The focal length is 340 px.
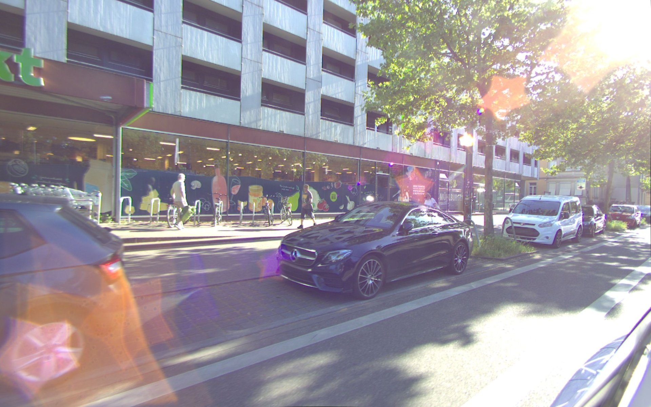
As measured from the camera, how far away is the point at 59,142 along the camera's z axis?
51.3ft

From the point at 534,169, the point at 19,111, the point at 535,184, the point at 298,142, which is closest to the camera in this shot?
the point at 19,111

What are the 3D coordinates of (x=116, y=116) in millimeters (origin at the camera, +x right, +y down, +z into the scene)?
(-6887, -2674, 11320)

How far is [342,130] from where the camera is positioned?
21.0m

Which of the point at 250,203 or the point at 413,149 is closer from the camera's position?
the point at 250,203

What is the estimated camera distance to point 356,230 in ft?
18.0

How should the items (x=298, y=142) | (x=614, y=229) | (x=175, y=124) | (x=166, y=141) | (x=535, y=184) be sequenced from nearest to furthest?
(x=175, y=124), (x=166, y=141), (x=298, y=142), (x=614, y=229), (x=535, y=184)

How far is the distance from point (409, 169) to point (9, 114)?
1924 cm

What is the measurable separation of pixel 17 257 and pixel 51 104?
10.3 meters

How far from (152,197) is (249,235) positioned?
4.29m

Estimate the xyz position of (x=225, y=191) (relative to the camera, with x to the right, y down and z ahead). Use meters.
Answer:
(-3.94, -0.33, 13.91)

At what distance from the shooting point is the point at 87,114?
10.8 meters

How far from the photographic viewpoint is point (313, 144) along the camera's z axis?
16878 mm

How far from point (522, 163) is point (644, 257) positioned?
112ft

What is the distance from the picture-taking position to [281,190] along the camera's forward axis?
1571 centimetres

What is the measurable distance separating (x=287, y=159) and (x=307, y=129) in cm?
271

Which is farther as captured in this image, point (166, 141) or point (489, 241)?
point (166, 141)

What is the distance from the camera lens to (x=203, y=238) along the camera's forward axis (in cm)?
952

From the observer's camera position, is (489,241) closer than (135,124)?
Yes

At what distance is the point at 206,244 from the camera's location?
30.5 ft

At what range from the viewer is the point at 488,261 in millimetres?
8345

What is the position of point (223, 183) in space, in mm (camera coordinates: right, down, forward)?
(-4019, -639, 13882)

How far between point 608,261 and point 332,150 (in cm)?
1198
